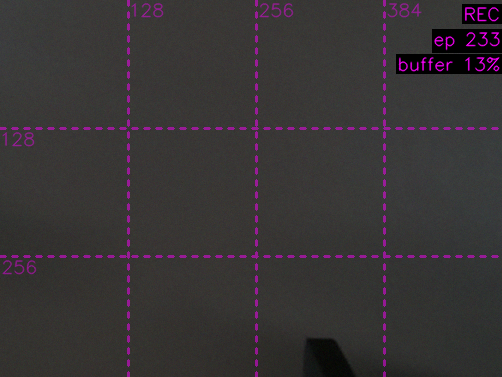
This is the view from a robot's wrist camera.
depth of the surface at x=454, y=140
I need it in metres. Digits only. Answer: 0.353
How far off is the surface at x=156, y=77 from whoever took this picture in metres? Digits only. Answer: 0.335
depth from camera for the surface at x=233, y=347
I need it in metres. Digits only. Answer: 0.352
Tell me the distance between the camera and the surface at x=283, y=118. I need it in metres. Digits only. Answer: 0.343
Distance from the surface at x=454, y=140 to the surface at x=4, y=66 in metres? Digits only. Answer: 0.250
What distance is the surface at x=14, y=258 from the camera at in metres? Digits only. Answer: 0.336
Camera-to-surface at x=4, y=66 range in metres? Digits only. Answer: 0.326
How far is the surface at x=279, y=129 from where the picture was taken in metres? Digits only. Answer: 0.344
